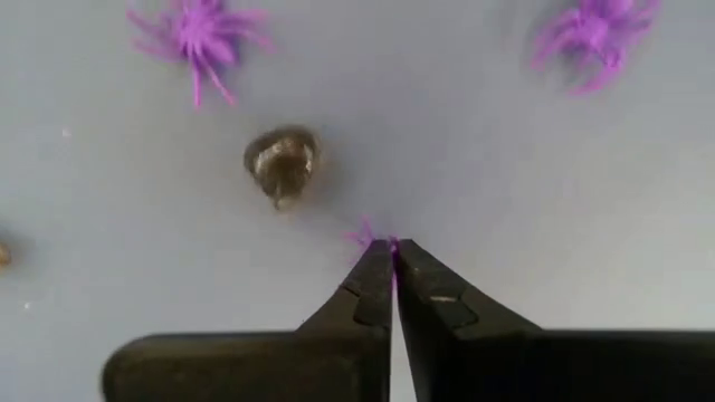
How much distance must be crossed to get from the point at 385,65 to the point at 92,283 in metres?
0.116

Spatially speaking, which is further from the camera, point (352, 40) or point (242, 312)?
point (242, 312)

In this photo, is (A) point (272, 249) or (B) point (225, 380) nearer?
(B) point (225, 380)

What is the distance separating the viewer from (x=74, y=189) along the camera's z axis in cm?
10.6

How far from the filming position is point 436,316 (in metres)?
0.065

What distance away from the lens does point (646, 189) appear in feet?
0.367

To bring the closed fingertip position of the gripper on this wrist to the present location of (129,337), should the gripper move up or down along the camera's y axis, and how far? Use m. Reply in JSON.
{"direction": "down", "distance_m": 0.030}

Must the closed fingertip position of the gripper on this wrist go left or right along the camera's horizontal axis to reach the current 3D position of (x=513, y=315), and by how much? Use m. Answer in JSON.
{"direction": "right", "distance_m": 0.017}

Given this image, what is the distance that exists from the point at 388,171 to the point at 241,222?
0.047m

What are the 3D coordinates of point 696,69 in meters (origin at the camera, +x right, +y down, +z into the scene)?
(0.093, -0.036, 0.098)

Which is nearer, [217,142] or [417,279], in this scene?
[417,279]

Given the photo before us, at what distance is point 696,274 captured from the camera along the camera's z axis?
12.5 centimetres

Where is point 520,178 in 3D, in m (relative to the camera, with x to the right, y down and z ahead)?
(0.050, -0.007, 0.109)

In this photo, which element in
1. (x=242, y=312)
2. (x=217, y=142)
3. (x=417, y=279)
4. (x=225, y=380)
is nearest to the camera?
(x=225, y=380)

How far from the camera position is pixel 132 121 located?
0.324 feet

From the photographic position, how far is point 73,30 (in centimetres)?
9.0

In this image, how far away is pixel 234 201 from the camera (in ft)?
0.357

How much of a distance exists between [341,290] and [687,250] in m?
0.125

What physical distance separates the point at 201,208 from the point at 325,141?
43 mm

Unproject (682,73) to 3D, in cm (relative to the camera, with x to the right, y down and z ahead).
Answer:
(9.0, -3.5, 9.8)

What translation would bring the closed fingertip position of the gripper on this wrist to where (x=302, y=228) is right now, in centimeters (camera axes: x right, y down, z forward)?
(-2.7, -1.0, 0.4)

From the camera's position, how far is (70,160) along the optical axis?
102 millimetres

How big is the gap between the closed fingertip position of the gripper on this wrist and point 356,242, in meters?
0.013

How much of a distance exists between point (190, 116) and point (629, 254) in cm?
14.5

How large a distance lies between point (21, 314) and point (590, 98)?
193 millimetres

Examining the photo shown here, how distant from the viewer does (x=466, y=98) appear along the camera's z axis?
3.92 inches

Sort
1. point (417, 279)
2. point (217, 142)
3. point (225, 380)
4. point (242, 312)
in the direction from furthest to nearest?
1. point (242, 312)
2. point (217, 142)
3. point (417, 279)
4. point (225, 380)
